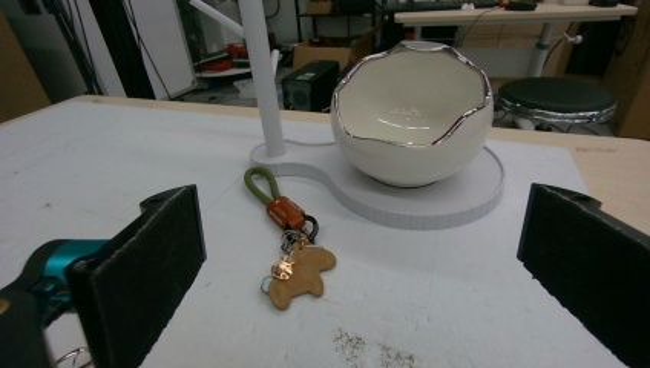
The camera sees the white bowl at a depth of 0.33 m.
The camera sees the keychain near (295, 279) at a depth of 0.23 m.
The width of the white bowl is 0.12 m.
